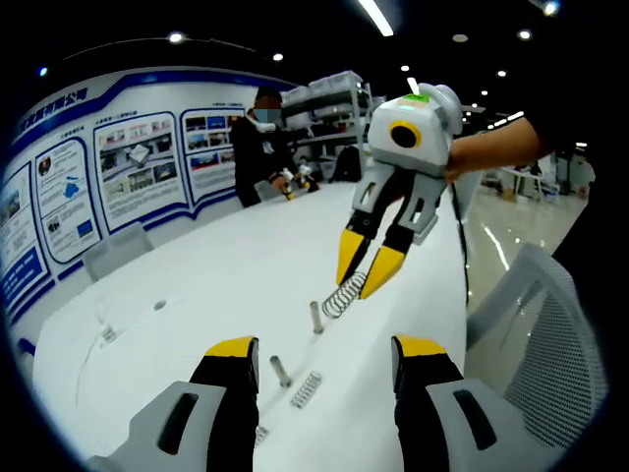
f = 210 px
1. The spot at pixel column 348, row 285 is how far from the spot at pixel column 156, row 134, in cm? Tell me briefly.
Estimated: 236.4 cm.
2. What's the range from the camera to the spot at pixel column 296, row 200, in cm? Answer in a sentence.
It's 127.4 cm away.
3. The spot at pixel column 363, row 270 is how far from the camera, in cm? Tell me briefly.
45.6 cm or so.
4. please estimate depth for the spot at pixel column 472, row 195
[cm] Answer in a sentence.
Its depth is about 81.2 cm.
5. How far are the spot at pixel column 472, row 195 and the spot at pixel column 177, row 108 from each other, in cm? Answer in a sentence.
It comes to 268.2 cm.
